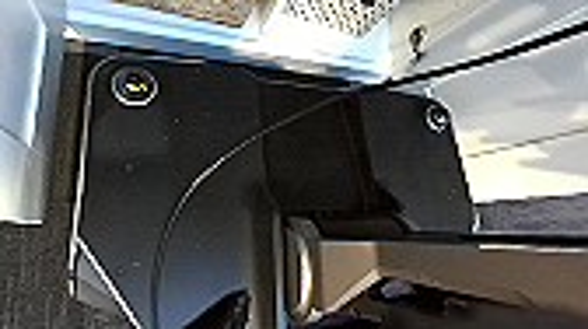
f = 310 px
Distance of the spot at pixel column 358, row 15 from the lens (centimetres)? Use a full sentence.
Along the camera's viewing axis, the spot at pixel column 358, row 15 is 76.7 cm out.
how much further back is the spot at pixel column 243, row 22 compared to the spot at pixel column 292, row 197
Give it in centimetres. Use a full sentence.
The additional distance from the camera to the spot at pixel column 243, row 22, beyond the spot at pixel column 292, row 197, is 19.9 cm.
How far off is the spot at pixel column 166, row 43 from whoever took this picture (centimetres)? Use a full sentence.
The spot at pixel column 166, row 43 is at a depth of 67.1 cm.
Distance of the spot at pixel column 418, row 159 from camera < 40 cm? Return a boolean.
false
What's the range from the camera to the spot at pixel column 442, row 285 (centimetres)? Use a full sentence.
Along the camera's viewing axis, the spot at pixel column 442, row 285 is 21.3 cm out.
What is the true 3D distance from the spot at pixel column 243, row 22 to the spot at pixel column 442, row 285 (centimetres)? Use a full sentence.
Between the spot at pixel column 243, row 22 and the spot at pixel column 442, row 285, the distance is 65.5 cm.
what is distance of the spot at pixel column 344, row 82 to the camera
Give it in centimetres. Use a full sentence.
From the lens, the spot at pixel column 344, row 82 is about 87.5 cm away.
